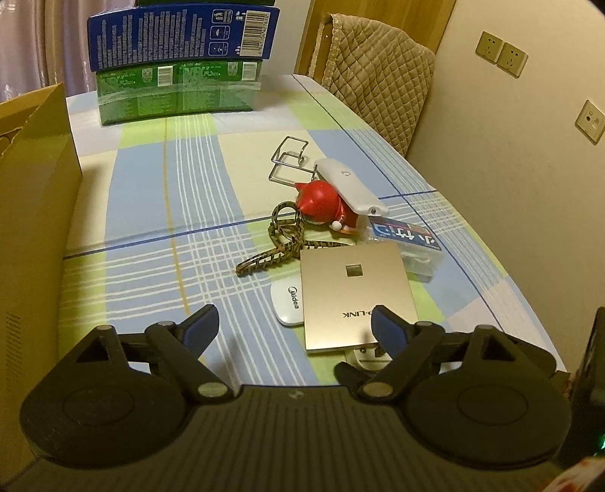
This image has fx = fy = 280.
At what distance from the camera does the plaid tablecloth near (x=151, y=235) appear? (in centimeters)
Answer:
About 25.0 cm.
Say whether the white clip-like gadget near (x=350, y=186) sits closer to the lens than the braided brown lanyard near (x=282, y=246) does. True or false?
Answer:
False.
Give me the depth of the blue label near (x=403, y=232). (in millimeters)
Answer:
About 264 mm.
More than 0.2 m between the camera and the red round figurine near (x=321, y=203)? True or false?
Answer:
True.
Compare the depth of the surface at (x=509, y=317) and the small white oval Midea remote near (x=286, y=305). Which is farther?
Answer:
The surface at (x=509, y=317).
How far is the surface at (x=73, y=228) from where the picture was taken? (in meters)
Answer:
About 0.230 m.
